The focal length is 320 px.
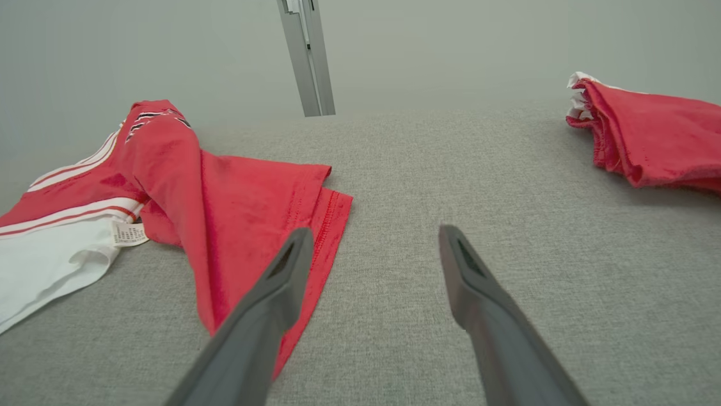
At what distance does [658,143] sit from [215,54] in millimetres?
757

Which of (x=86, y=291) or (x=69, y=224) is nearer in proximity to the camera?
(x=86, y=291)

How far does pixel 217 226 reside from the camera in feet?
0.666

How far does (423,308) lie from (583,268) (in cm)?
10.3

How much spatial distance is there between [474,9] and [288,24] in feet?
1.208

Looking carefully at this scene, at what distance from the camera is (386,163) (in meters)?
0.299

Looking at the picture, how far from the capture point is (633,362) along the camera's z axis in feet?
0.481

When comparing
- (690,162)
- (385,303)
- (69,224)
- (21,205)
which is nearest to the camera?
(385,303)

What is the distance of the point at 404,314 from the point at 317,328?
1.98 inches

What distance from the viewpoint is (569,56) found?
640mm

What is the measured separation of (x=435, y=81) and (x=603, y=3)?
33.7cm

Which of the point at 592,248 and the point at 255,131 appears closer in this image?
the point at 592,248

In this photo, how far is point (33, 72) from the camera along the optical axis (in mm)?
730

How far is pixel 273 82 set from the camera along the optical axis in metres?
0.716

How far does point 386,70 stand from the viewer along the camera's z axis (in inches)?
26.91

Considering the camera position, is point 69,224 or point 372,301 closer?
point 372,301

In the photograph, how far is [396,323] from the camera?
0.175 m

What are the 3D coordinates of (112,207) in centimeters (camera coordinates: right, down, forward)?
(-20.2, 0.4, 25.4)

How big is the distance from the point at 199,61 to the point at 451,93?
56.3cm

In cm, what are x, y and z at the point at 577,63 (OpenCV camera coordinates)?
(45.3, -29.2, 64.7)

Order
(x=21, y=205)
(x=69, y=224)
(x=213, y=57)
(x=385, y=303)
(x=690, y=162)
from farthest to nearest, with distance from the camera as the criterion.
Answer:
(x=213, y=57)
(x=21, y=205)
(x=69, y=224)
(x=690, y=162)
(x=385, y=303)

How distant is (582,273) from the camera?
7.34 inches

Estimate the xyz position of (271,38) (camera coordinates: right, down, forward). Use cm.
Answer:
(-18.5, -34.3, 66.1)
